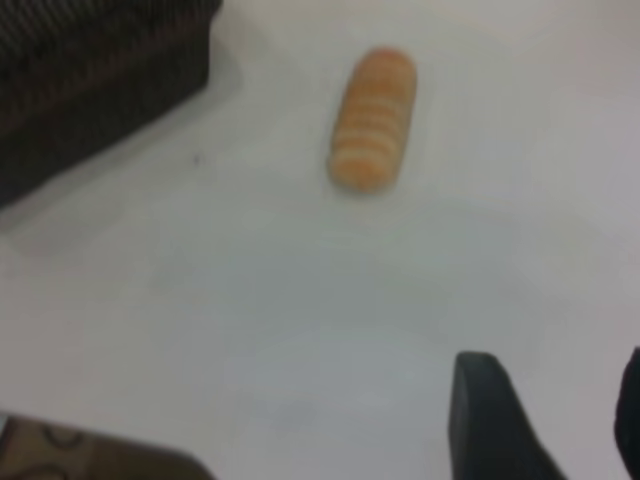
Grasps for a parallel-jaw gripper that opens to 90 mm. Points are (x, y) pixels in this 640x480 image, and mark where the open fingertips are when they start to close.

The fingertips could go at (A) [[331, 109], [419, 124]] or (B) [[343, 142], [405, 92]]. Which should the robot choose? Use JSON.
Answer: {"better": "A", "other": "too_narrow"}

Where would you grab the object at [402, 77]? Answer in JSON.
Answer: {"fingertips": [[326, 119], [420, 133]]}

